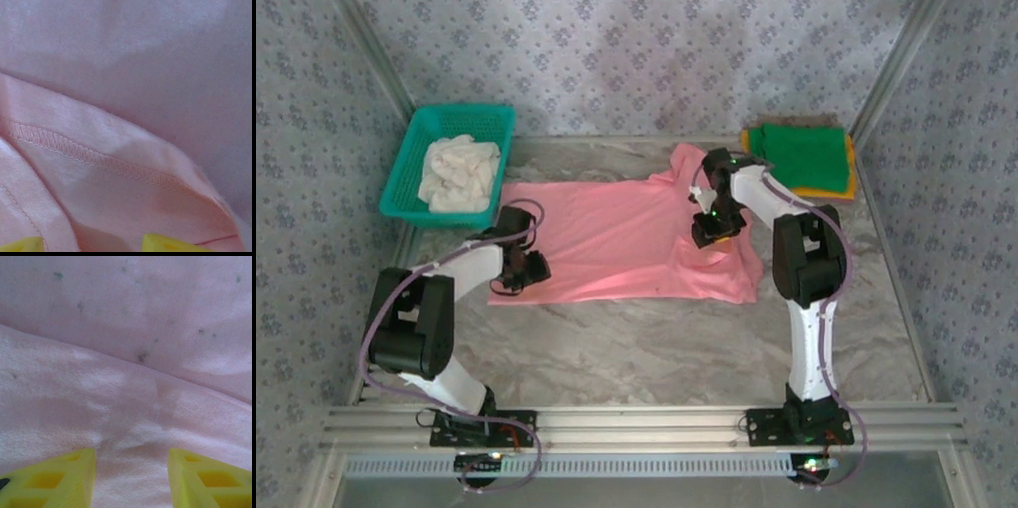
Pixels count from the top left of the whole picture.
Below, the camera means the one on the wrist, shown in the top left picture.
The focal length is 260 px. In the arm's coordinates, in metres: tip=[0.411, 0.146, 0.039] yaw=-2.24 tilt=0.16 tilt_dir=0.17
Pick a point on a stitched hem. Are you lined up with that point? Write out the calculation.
Stitched hem: at (76, 150)
Spot straight below the gripper: (98, 212)
Offset right in the picture ≈ -0.009 m
Offset up in the picture ≈ 0.030 m
Picture right, in the arm's axes = (cos(yaw), sin(yaw)) = (cos(-2.24), sin(-2.24)) = (-0.620, -0.784)
Picture up, in the arm's axes = (-sin(yaw), cos(yaw)) = (0.784, -0.620)
Move = offset right × picture right + offset up × picture up = -0.009 × (-0.620, -0.784) + 0.030 × (0.784, -0.620) = (0.029, -0.012) m
New position = tip + move = (0.411, 0.146) + (0.029, -0.012) = (0.440, 0.134) m
Distance to move = √(0.029² + (-0.012)²) = 0.031 m
Lined up (within 0.02 m)? 0.031 ≥ 0.02, so no
